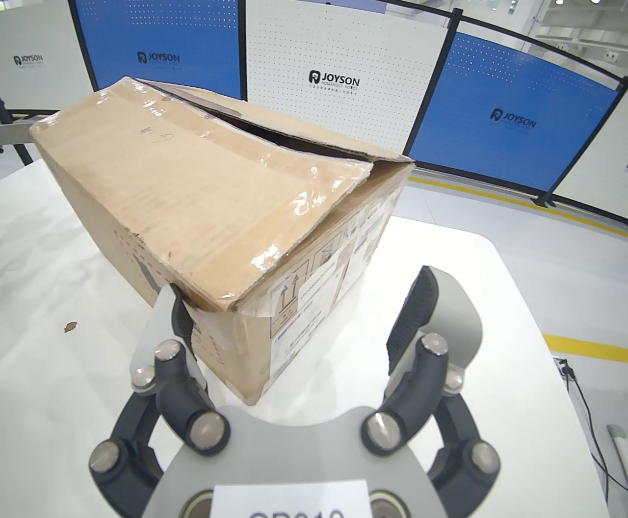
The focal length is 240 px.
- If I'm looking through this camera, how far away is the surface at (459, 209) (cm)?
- Roughly 181.3 centimetres.
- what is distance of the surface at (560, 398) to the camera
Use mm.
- That's 257 millimetres.
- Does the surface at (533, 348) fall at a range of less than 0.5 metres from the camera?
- yes
